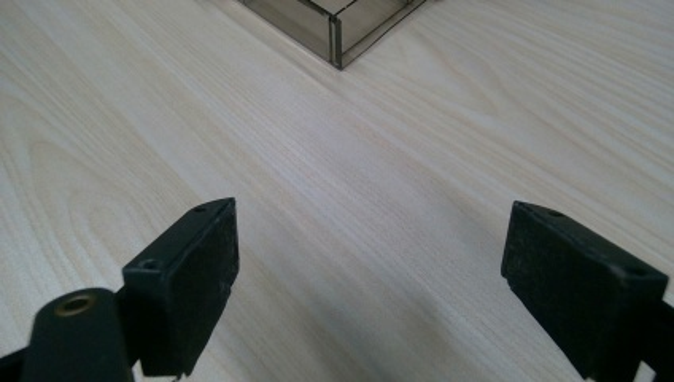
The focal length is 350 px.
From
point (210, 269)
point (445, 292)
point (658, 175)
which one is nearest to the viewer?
point (210, 269)

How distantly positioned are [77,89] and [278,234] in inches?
5.28

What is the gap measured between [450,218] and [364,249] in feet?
0.127

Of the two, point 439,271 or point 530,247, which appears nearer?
point 530,247

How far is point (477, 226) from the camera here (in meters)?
0.143

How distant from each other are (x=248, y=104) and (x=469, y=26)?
5.33 inches

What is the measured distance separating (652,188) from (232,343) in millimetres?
187

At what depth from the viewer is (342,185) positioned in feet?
0.499

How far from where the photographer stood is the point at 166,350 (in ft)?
0.212

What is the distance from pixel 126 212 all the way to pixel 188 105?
2.36 inches

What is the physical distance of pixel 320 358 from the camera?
0.120m

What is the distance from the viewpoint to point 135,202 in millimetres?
147

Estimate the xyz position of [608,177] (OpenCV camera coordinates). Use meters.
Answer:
(0.122, -0.006, 0.154)

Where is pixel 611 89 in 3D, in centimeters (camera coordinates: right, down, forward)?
(14.3, -5.2, 17.8)

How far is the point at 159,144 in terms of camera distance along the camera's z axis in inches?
6.34

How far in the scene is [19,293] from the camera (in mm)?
130

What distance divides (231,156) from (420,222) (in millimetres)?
89

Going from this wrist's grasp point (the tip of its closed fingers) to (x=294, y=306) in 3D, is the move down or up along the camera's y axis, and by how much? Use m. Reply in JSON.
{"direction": "down", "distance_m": 0.037}

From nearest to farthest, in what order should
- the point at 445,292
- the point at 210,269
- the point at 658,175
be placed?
1. the point at 210,269
2. the point at 445,292
3. the point at 658,175

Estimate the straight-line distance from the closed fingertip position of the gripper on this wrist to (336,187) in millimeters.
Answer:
41

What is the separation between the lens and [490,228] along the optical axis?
5.63 inches

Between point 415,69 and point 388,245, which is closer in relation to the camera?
point 388,245

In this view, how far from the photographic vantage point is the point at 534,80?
0.181 metres

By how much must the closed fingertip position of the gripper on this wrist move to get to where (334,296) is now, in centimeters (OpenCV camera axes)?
(-1.0, 3.3, 1.8)

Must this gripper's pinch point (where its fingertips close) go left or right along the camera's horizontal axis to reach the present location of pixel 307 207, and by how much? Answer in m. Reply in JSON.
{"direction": "left", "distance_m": 0.021}

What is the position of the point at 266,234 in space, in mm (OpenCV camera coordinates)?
(-29, 18, 141)

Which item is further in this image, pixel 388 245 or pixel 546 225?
pixel 388 245
